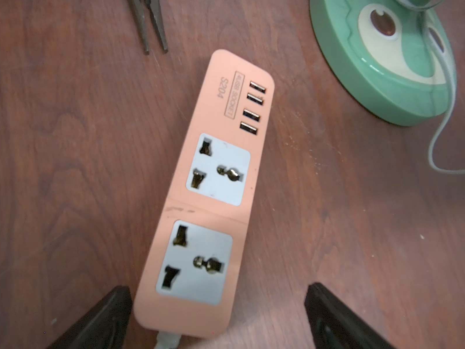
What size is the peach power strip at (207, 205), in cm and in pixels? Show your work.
Physical size: about 15.1 cm
Opposite edges: (176, 333), (244, 60)
Apparent size = sqrt((244 - 176)^2 + (333 - 60)^2) = 281 px
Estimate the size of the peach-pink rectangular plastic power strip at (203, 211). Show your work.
Physical size: about 15.1 cm
Opposite edges: (177, 333), (237, 56)
Apparent size = sqrt((237 - 177)^2 + (333 - 56)^2) = 283 px
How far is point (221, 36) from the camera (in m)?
0.167
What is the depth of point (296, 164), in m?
0.167
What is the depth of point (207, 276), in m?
0.097
